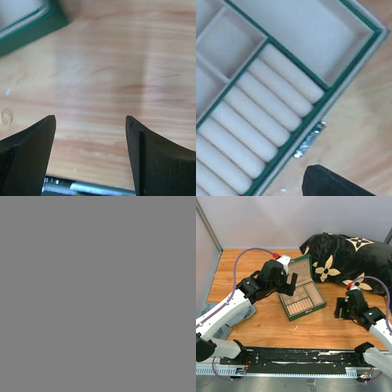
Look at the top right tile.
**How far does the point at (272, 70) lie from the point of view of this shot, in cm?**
35.4 centimetres

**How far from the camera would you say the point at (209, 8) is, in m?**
0.348 metres

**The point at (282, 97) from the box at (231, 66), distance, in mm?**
49 millimetres

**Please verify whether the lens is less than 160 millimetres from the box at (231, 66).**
no

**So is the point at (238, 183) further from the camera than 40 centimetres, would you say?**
no

